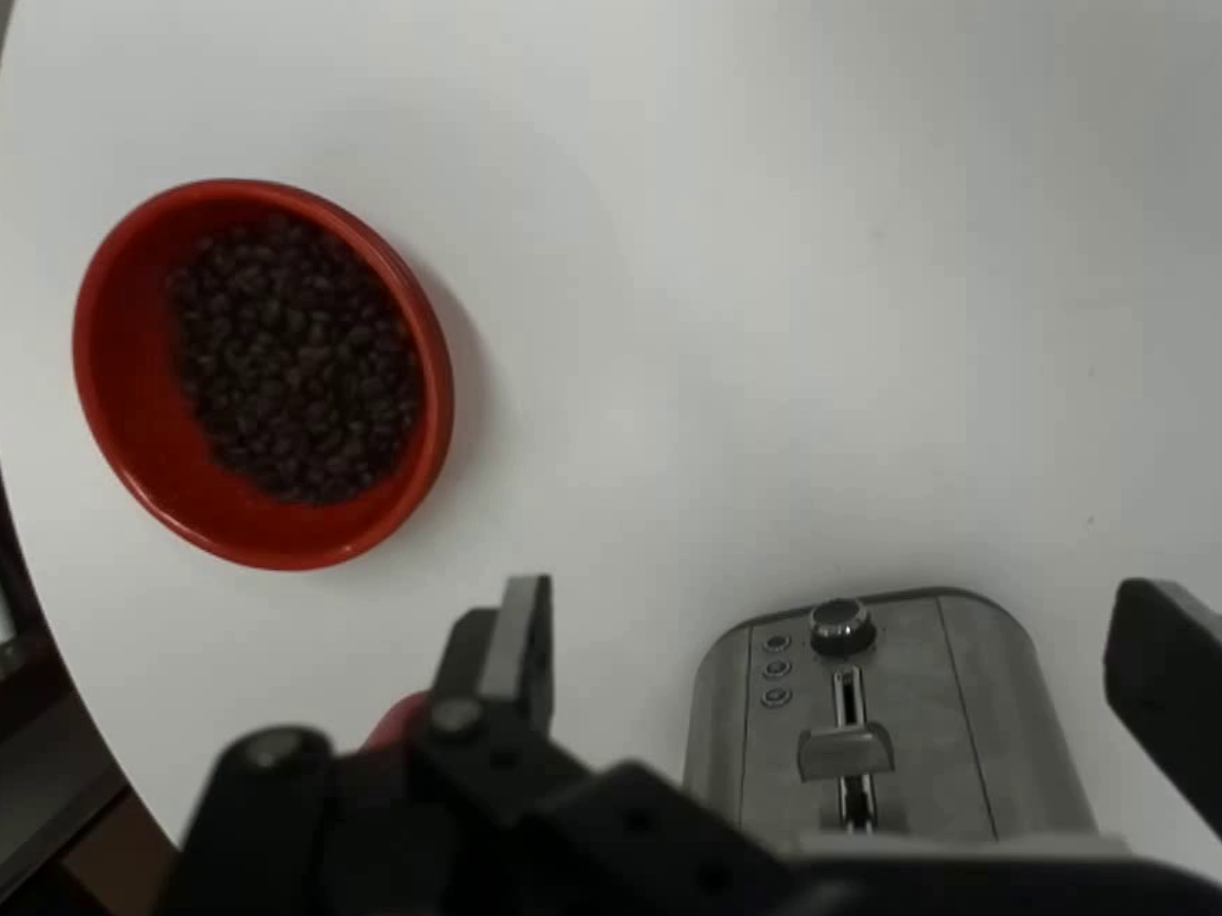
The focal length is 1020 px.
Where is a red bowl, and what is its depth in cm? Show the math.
Location: (129, 367)
Opposite edges: (116, 225), (407, 517)
Size in the image = sqrt((407 - 116)**2 + (517 - 225)**2) = 412 px
Actual size ~ 16.6 cm
Depth = focal length * actual size / size in the image = 1020 * 16.6 / 412 = 41.1 cm
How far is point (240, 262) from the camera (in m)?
0.436
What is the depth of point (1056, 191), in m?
0.397
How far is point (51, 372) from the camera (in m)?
0.513
